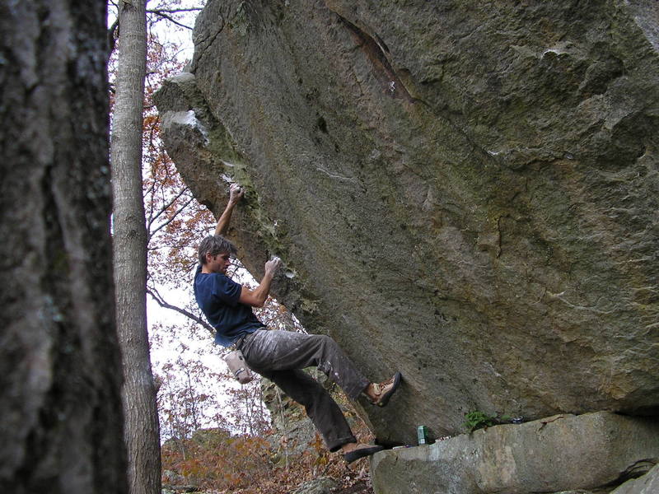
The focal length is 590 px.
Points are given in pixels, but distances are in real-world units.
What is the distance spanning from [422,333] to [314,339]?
981mm

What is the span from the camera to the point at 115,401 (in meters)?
1.22

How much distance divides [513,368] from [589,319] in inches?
32.6

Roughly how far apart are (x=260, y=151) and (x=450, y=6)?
2415 millimetres

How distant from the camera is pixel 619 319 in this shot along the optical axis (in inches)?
156

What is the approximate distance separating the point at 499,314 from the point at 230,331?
2.44 m

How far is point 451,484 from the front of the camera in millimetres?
5020

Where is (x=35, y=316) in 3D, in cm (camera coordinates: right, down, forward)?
(-55, 13, 110)

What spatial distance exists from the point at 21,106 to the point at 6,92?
36 millimetres

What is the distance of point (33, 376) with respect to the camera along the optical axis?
1.06 meters

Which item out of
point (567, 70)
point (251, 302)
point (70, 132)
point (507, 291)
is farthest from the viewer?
point (251, 302)

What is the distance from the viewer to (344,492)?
6.99 meters

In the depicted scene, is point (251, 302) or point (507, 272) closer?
point (507, 272)

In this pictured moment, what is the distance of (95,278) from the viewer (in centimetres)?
124

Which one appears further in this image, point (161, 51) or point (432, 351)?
point (161, 51)

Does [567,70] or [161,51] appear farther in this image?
[161,51]

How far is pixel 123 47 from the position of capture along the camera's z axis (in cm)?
709

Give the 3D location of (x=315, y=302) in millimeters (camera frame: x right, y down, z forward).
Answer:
(-142, 549, 5840)

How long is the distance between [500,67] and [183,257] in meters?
12.7

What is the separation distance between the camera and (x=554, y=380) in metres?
4.45

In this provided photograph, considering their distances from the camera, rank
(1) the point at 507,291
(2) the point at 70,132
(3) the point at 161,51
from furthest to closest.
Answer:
(3) the point at 161,51 → (1) the point at 507,291 → (2) the point at 70,132

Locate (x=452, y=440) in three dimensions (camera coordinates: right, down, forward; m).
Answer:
(1.07, 1.68, 5.14)

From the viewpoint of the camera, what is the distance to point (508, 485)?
4559mm
